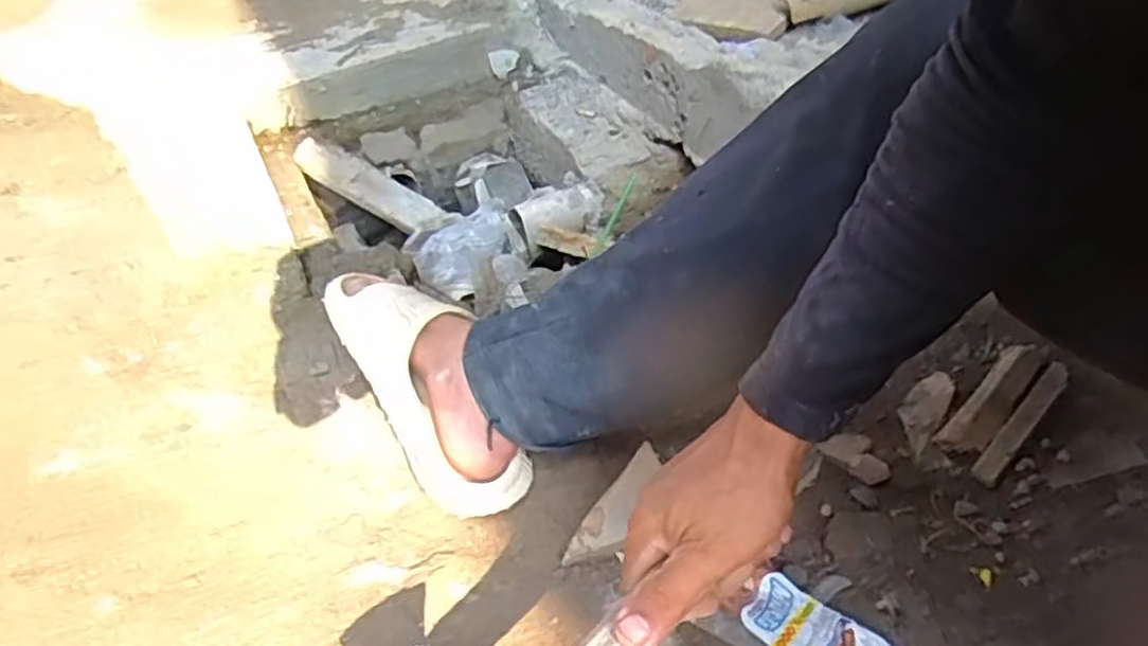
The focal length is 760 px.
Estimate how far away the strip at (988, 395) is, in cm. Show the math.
Opposite edges: (1036, 346), (953, 449)
Physical size ≈ 11.0 cm
Apparent size = sqrt((1036 - 953)^2 + (449 - 346)^2) = 132 px
Depth = focal length * physical size / apparent size = 760 * 11.0 / 132 = 63.3 cm
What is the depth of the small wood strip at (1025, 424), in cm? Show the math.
Opposite edges: (1063, 364), (978, 481)
Physical size ≈ 11.7 cm
Apparent size = sqrt((1063 - 978)^2 + (481 - 364)^2) = 145 px
Depth = focal length * physical size / apparent size = 760 * 11.7 / 145 = 61.3 cm
